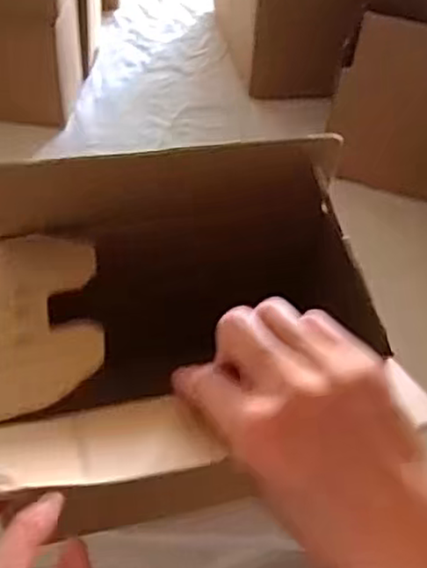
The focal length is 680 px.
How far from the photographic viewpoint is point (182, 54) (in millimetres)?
881

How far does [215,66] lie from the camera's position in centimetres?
86.9

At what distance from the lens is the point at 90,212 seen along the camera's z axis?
0.422m

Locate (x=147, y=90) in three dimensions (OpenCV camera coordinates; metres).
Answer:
(-0.082, -0.238, 0.821)

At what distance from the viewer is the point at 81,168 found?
1.353 feet

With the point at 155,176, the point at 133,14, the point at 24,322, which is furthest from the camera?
the point at 133,14

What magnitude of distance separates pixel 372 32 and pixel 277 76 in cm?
14.5

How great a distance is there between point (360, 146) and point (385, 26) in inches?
5.22

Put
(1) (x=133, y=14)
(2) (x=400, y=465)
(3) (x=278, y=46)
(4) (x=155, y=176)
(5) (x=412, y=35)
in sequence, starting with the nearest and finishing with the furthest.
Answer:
(2) (x=400, y=465) → (4) (x=155, y=176) → (5) (x=412, y=35) → (3) (x=278, y=46) → (1) (x=133, y=14)

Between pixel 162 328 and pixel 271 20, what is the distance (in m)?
0.449

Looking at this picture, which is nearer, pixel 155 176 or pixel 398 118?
pixel 155 176

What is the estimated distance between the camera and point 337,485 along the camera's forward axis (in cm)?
30.0

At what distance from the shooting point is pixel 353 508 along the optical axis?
0.301m

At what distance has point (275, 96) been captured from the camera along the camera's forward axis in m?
0.807

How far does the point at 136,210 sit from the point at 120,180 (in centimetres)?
2.2

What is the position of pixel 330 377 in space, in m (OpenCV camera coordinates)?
(0.052, 0.041, 0.301)

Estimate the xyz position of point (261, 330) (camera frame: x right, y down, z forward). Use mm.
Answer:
(22, 22, 319)

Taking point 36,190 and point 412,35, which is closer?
point 36,190

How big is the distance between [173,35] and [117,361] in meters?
0.609

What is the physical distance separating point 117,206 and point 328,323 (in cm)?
16.3

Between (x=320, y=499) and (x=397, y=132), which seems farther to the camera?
(x=397, y=132)

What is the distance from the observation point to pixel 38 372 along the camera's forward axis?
351mm

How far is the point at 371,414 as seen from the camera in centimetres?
30.0
